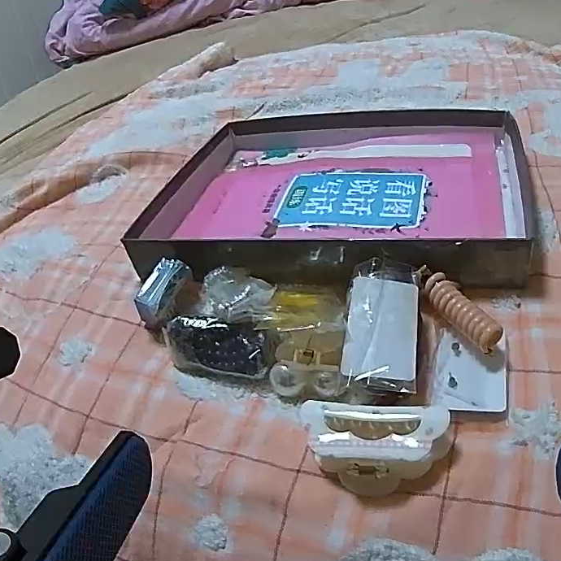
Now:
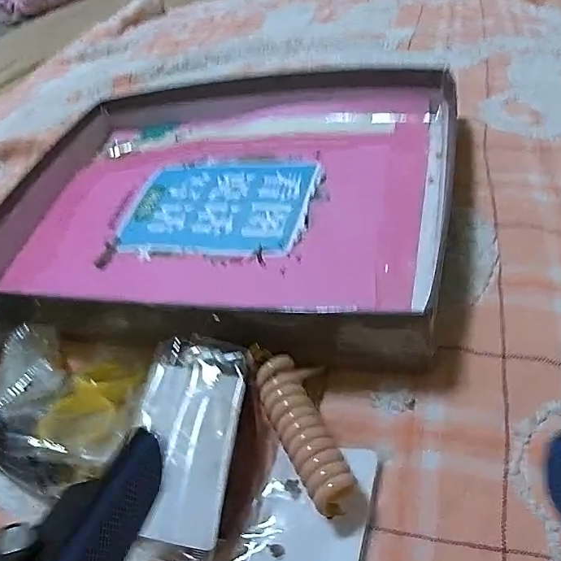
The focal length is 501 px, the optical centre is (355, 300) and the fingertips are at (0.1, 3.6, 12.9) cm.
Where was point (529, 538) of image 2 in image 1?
out of view
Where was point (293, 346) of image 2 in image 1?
[443, 268]
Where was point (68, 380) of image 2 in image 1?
[277, 293]
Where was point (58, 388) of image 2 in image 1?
[272, 297]
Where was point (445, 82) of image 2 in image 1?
[507, 120]
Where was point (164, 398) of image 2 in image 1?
[371, 294]
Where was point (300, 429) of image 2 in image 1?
[462, 306]
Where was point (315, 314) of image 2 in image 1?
[462, 240]
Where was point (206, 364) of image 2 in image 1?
[392, 276]
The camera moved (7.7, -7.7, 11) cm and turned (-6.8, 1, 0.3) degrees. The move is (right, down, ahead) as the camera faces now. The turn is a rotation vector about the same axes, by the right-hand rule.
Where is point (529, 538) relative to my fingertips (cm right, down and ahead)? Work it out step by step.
Match in image 1: out of view, so can't triangulate
Estimated depth ≈ 15.5 cm
Right of the camera ≈ 6.2 cm
Down from the camera ≈ 8.4 cm
From the fingertips = (right, down, depth) - fingertips = (6.2, 8.4, 15.5) - (0.1, 3.6, 12.9) = (6.1, 4.8, 2.6) cm
Between the fingers? no
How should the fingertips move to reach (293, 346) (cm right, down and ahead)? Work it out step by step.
Match in image 1: (443, 268)
Lens distortion: small
Corrected for the turn = (443, 268) rotated by (6.8, -1, -0.3) degrees = (435, 207)
Parallax in x = 435 - 293 = 142 px
Pixels from centre = 435 - 355 = 80 px
Depth = (focal length · move right - pixels from centre · move ahead) / parallax = (501 · 7.7 - 80 · 11) / 142 = (3857.7 - 880) / 142 = 2977.7 / 142 = 21.0 cm
Right of the camera = (x - centre x) · depth / focal length = (293 - 355) · 21.0 / 501 = -2.6 cm
Down from the camera = (y - centre y) · depth / focal length = (346 - 300) · 21.0 / 501 = 1.9 cm
From the fingertips = (right, down, depth) - fingertips = (-2.6, 1.9, 21.0) - (0.1, 3.6, 12.9) = (-2.7, -1.7, 8.1) cm
Between the fingers? no
